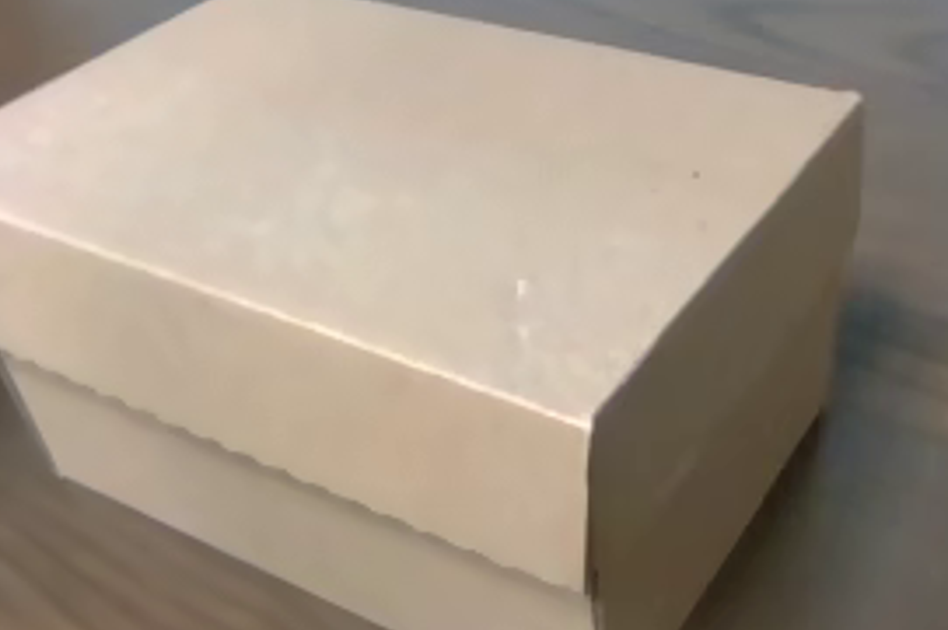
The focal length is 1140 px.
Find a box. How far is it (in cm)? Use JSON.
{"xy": [390, 267], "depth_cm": 22.5}
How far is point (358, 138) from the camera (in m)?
0.263
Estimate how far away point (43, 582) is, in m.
0.310
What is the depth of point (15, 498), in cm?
33.4
